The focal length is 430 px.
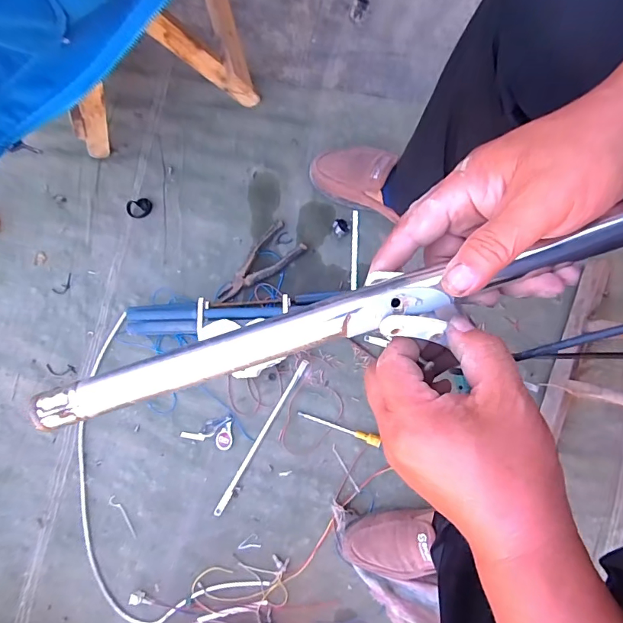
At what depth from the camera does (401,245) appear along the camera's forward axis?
0.253 m

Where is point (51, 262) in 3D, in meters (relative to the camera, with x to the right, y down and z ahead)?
(-0.439, -0.081, 0.739)

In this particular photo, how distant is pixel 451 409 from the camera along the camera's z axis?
214 mm

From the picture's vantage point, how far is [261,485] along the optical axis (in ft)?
2.196

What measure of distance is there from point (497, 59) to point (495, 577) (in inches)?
13.46

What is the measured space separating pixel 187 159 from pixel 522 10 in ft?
1.914

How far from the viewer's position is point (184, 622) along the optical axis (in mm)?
631

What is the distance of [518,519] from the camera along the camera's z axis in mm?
196

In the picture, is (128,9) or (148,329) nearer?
(128,9)

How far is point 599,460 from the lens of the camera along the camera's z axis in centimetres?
65.1

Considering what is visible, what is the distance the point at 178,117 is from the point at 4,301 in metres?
0.427

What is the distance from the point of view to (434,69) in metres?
0.738

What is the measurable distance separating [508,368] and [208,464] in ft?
1.889

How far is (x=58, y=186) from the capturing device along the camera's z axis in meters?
0.759

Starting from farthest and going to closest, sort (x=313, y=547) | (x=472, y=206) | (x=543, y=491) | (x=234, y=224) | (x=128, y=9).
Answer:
(x=234, y=224), (x=313, y=547), (x=128, y=9), (x=472, y=206), (x=543, y=491)

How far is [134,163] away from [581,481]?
901mm

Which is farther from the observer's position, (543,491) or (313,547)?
(313,547)

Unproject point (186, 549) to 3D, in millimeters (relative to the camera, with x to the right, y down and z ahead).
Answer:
(-198, 379, 652)

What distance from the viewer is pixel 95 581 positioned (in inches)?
25.45

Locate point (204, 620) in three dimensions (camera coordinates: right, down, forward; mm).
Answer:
(-169, 487, 636)

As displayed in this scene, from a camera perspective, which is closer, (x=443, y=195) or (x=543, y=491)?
(x=543, y=491)

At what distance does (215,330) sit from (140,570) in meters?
0.398

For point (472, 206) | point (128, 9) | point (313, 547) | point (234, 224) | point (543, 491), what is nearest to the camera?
point (543, 491)
